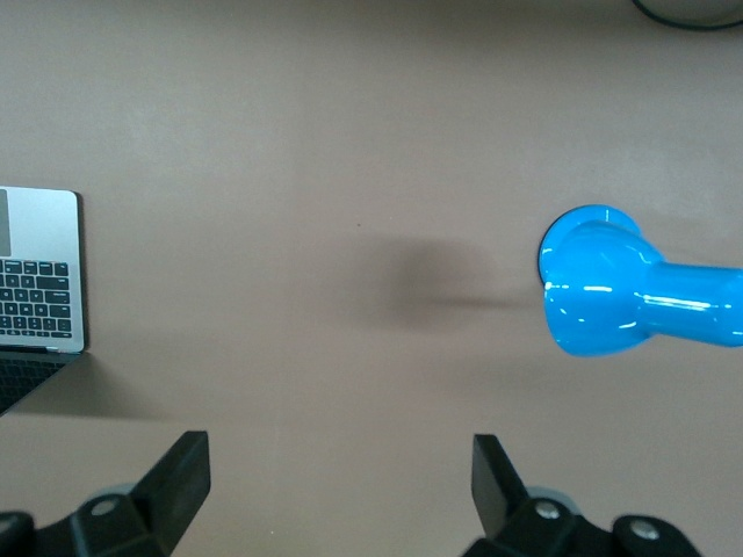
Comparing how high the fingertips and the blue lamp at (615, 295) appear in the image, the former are lower.
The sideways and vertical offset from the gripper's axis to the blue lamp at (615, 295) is 19.7cm right and 2.8cm up.
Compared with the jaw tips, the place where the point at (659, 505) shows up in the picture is lower.
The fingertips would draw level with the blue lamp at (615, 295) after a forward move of 18.0cm.
